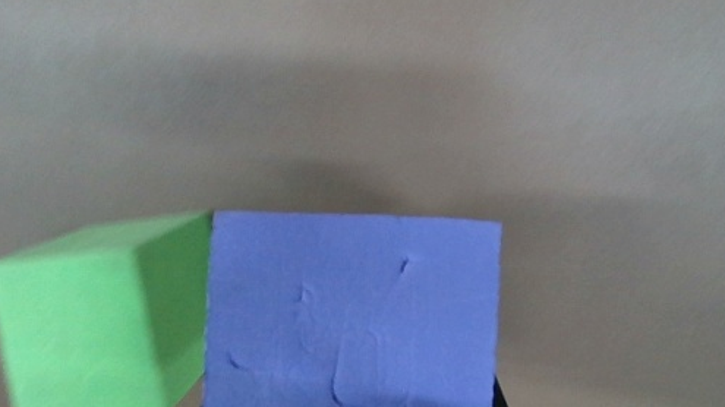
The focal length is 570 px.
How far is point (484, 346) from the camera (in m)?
0.116
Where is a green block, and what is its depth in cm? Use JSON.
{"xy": [100, 305], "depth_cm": 19.0}
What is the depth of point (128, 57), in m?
0.244
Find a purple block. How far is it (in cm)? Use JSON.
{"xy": [347, 396], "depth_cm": 11.6}
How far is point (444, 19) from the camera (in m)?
0.225
